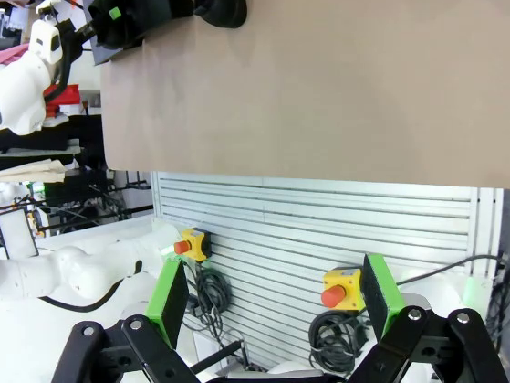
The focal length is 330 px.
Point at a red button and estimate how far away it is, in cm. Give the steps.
Location: (333, 295)
Edge pixels: (322, 302), (345, 290)
Size in the image = √((345 - 322)² + (302 - 290)²) = 26 px
Real size ≈ 5.0 cm
Depth = focal length × real size / size in the image = 330 × 5.0 / 26 = 63.5 cm
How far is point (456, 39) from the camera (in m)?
0.365
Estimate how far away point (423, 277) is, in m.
0.536
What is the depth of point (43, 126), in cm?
166.8
